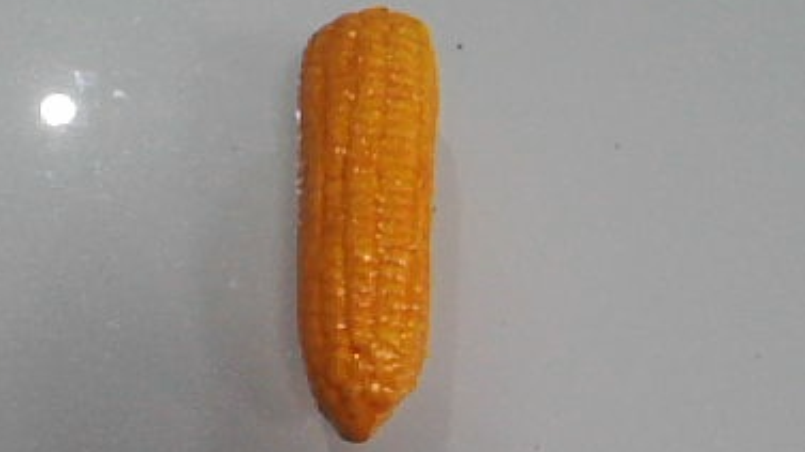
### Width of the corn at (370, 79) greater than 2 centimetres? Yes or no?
Yes.

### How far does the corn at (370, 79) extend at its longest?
Around 130 millimetres long.

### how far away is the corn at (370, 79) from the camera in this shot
I'd estimate 311 millimetres.

